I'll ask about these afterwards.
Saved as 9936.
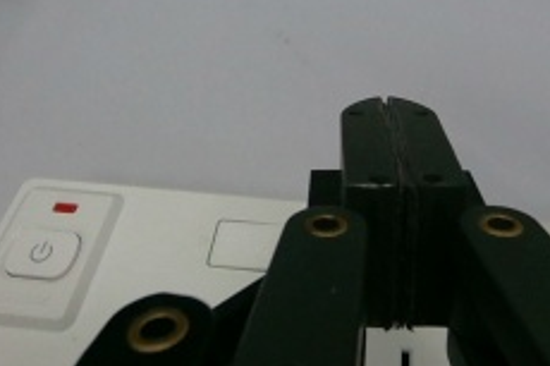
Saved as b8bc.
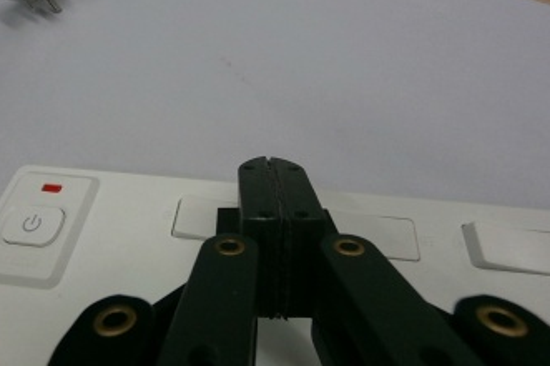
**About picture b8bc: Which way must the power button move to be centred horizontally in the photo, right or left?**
right

